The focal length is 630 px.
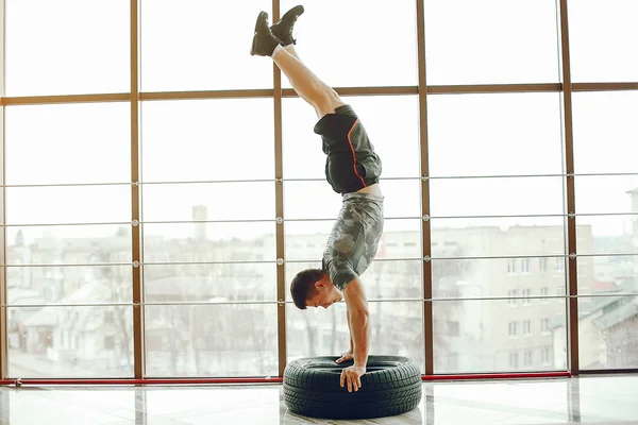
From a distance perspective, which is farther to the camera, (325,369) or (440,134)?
(440,134)

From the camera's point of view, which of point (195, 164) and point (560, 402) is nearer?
point (560, 402)

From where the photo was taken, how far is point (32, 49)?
15.5ft

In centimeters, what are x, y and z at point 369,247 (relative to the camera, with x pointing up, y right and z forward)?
(-20, 29, 356)

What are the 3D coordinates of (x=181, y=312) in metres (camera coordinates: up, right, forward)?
(-0.73, -1.00, 4.57)

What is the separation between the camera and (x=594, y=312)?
4.52 meters

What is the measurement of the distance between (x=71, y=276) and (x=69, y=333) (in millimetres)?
418

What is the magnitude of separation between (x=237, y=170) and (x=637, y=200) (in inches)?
115

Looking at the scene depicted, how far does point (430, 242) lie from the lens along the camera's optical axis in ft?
14.6

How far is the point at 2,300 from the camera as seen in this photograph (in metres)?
4.60

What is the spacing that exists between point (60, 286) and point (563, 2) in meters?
4.18

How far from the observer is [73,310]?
4617 mm

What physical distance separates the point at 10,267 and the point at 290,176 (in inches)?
85.6

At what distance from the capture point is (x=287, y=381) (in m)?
3.54

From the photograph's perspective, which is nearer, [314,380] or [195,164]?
[314,380]

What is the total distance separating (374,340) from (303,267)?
2.45 ft

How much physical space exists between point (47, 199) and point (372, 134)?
2.46m

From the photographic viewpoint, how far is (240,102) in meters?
4.64

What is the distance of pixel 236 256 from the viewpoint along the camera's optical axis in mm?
4551

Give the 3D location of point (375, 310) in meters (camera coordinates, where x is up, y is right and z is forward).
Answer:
(-0.71, 0.41, 4.55)

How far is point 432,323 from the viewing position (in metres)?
4.43
